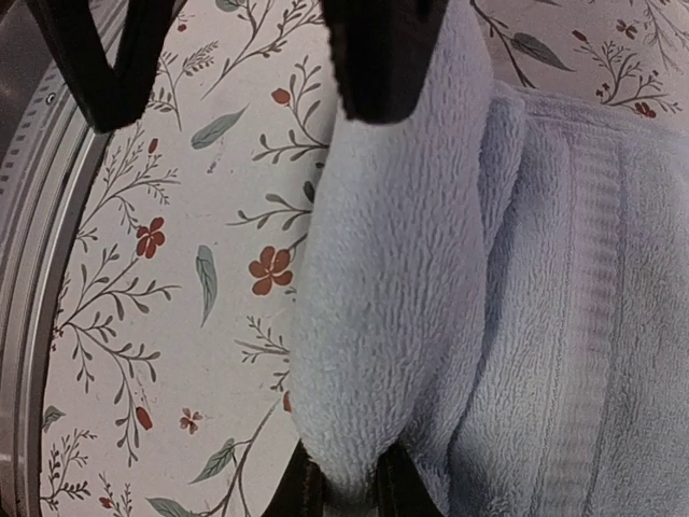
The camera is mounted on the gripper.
Prompt: How far into the scene is point <634, 350>, counting from the camera (mm)? No need to be exact. Just the number.
Response: 99

Prompt: Which is farther out, point <564, 254> or point <402, 263>?
Response: point <564, 254>

Prompt: What's the as-the-crow-flies distance from point <564, 254> to point <496, 462> (mm)? No need to be exact. Just the number.
Response: 71

Prompt: Find the distance between point <324, 383> and the camera. In mm, please. No need to be exact. Just the number.
Response: 78

